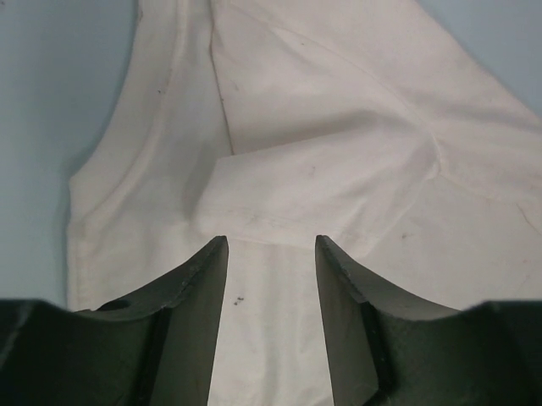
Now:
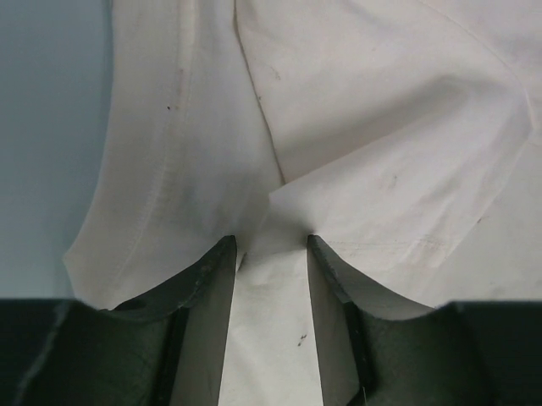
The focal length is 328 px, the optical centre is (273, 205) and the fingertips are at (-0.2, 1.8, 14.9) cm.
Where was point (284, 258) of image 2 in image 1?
[225, 216]
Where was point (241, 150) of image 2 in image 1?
[204, 130]
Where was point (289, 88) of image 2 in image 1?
[243, 97]
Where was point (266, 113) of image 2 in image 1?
[226, 110]
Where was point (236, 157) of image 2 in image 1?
[200, 135]
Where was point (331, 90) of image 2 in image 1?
[274, 104]
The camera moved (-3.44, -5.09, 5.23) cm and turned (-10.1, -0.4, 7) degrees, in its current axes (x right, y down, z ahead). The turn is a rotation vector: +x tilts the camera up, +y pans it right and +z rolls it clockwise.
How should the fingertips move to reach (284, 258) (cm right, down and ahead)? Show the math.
Match in image 1: (225, 216)
Lens distortion: small
Without the rotation = (225, 216) rotated by (10.1, 0.4, -7) degrees = (225, 164)
Shift in y = 164 - 258 = -94 px
Pixels from centre = 164 - 205 = -41 px
Depth = (focal length * move down - pixels from centre * move ahead) / shift = (328 * (-5.09) - (-41) * 5.23) / (-94) = (-1669.52 - (-214.43)) / (-94) = -1455.09 / (-94) = 15.5 cm
Right of the camera = (x - centre x) * depth / focal length = (284 - 273) * 15.5 / 328 = 0.5 cm
Down from the camera = (y - centre y) * depth / focal length = (258 - 205) * 15.5 / 328 = 2.5 cm
Offset = (right, down, depth) - fingertips = (0.5, 2.5, 15.5) - (-0.2, 1.8, 14.9) = (0.7, 0.7, 0.6) cm
Would the fingertips close on that exact spot? yes
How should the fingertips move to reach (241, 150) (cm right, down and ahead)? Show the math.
Match in image 1: (204, 130)
Lens distortion: small
Without the rotation = (204, 130) rotated by (10.1, 0.4, -7) degrees = (190, 76)
Shift in y = 76 - 150 = -74 px
Pixels from centre = 76 - 205 = -129 px
Depth = (focal length * move down - pixels from centre * move ahead) / shift = (328 * (-5.09) - (-129) * 5.23) / (-74) = (-1669.52 - (-674.67)) / (-74) = -994.85 / (-74) = 13.4 cm
Right of the camera = (x - centre x) * depth / focal length = (241 - 273) * 13.4 / 328 = -1.3 cm
Down from the camera = (y - centre y) * depth / focal length = (150 - 205) * 13.4 / 328 = -2.2 cm
Offset = (right, down, depth) - fingertips = (-1.3, -2.2, 13.4) - (-0.2, 1.8, 14.9) = (-1.1, -4.0, -1.5) cm
Would the fingertips close on that exact spot? no
